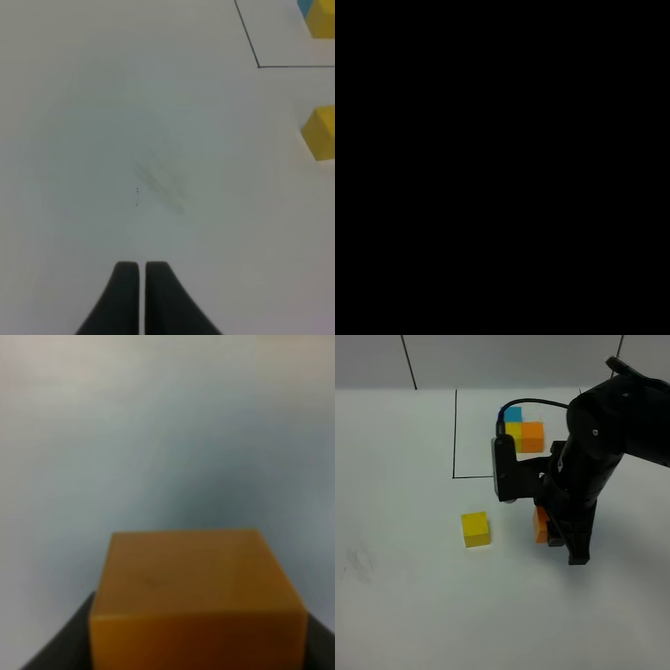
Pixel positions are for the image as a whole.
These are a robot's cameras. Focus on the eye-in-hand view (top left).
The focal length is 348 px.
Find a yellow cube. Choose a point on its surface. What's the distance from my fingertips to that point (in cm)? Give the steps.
Where the fingertips would meet: at (150, 279), depth ≈ 10.2 cm
Yellow cube: at (331, 132), depth ≈ 34.9 cm
Ahead = object depth - fingertip depth = 34.9 - 10.2 = 24.7 cm
Right of the fingertips ≈ 19.4 cm
Down from the fingertips ≈ -5.8 cm
Distance = √(ahead² + right² + down²) = √(24.7² + 19.4² + (-5.8)²) = 31.9 cm
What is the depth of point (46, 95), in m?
0.41
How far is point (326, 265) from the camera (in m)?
0.31
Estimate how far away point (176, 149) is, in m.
0.38
